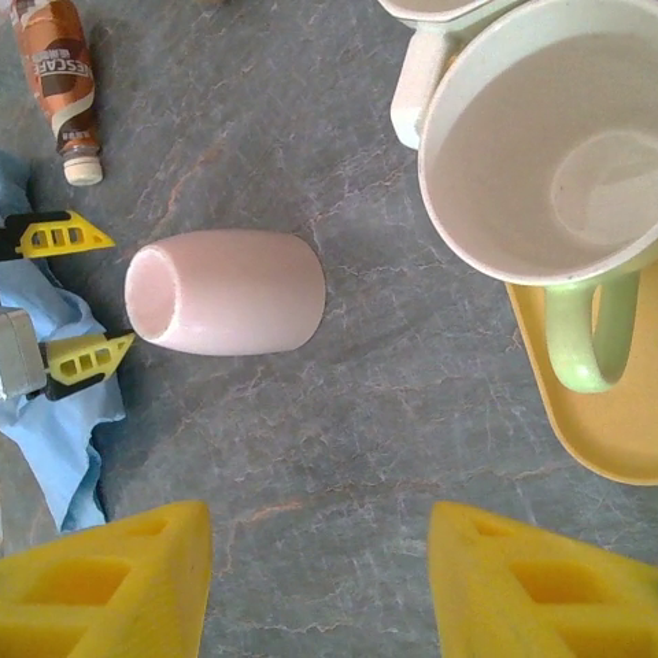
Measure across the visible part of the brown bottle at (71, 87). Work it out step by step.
Real size ≈ 5.2 cm
Edges: (36, 97), (94, 82)
Apparent size = √((94 − 36)² + (97 − 82)²) = 60 px
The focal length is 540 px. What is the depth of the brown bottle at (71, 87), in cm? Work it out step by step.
Depth = focal length × real size ÷ apparent size = 540 × 5.2 ÷ 60 = 46.8 cm
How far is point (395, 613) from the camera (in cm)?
32.4
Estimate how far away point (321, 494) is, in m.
0.357
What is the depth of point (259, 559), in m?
0.400
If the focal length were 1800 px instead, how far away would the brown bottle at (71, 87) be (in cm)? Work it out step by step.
Depth = focal length × real size ÷ apparent size = 1800 × 5.2 ÷ 60 = 156.0 cm
